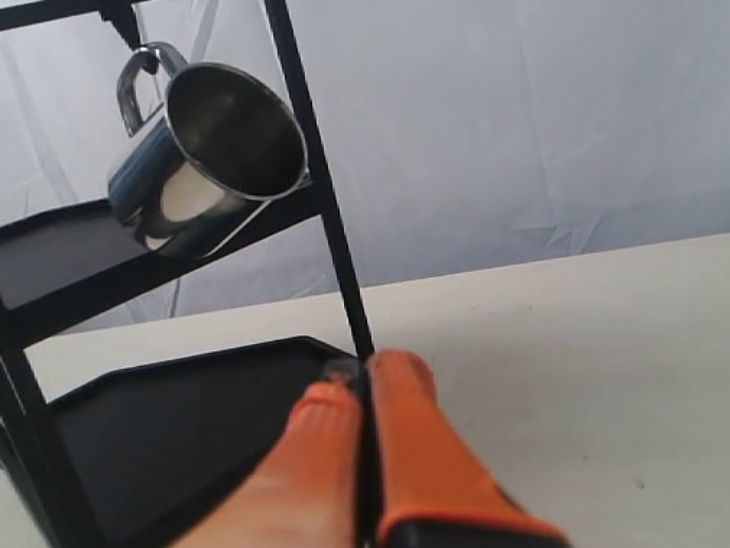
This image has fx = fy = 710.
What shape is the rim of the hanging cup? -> Round, like a circle
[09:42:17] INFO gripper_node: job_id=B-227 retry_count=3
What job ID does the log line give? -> The log line gives the job ID as B-227.
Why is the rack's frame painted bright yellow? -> The rack's frame isn't yellow; it is black.
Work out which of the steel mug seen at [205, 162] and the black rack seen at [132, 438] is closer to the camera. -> the steel mug
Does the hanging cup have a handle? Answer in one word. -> Yes
